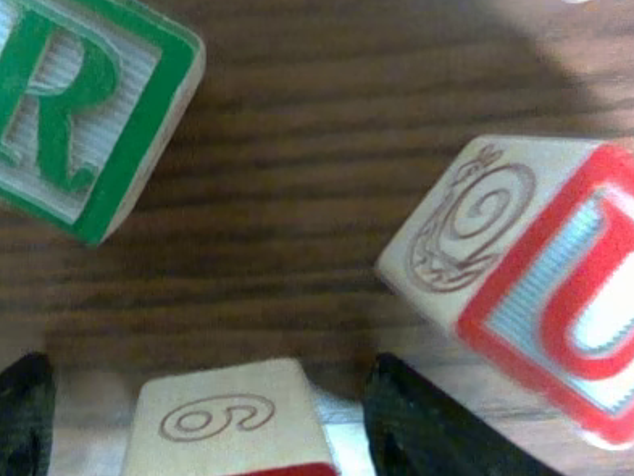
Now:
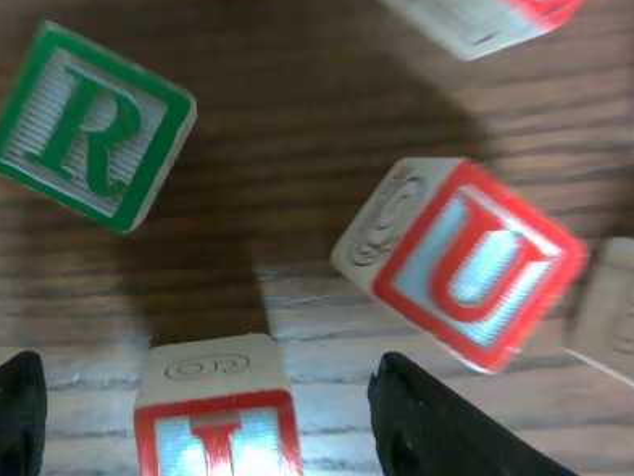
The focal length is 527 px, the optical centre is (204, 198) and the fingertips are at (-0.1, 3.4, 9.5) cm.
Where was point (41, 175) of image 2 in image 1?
out of view
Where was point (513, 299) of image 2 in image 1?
out of view
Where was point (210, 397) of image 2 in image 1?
[221, 475]
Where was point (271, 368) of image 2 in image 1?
[304, 423]
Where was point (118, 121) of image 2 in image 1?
[86, 75]
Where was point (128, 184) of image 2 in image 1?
[101, 170]
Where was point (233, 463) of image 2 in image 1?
out of view
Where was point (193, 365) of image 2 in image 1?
[198, 414]
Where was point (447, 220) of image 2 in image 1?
[572, 232]
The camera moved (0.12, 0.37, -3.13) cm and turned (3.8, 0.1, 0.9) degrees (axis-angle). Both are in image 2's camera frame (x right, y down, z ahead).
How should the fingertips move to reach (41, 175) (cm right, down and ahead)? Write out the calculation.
Match in image 1: out of view, so can't triangulate
Estimated depth ≈ 9.4 cm
Right of the camera = (x − centre x) × depth ÷ focal length = (41 − 204) × 9.4 ÷ 527 = -2.9 cm
Down from the camera = (y − centre y) × depth ÷ focal length = (175 − 198) × 9.4 ÷ 527 = -0.4 cm
Offset = (right, down, depth) − fingertips = (-2.9, -0.4, 9.4) − (-0.1, 3.4, 9.5) = (-2.8, -3.8, -0.1) cm
Between the fingers? no
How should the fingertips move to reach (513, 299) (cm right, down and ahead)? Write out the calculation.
Match in image 1: out of view, so can't triangulate
Estimated depth ≈ 9.5 cm
Right of the camera = (x − centre x) × depth ÷ focal length = (513 − 204) × 9.5 ÷ 527 = 5.6 cm
Down from the camera = (y − centre y) × depth ÷ focal length = (299 − 198) × 9.5 ÷ 527 = 1.8 cm
Offset = (right, down, depth) − fingertips = (5.6, 1.8, 9.5) − (-0.1, 3.4, 9.5) = (5.7, -1.6, 0.0) cm
Between the fingers? no
